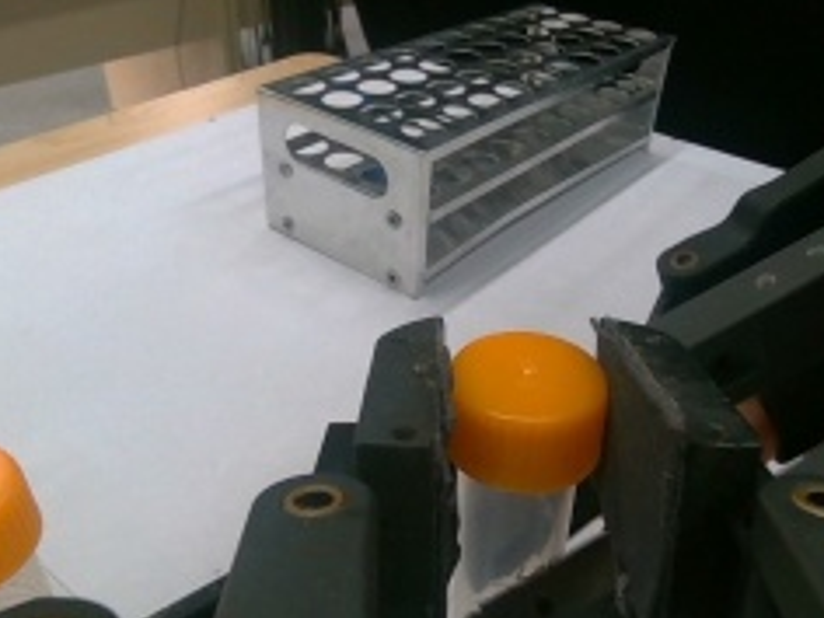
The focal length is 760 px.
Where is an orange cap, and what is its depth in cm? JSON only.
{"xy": [528, 382], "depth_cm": 9.2}
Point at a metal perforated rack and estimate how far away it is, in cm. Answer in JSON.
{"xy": [441, 134], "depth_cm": 32.5}
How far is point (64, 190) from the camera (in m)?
0.419
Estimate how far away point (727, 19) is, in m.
0.980
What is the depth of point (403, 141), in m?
0.317
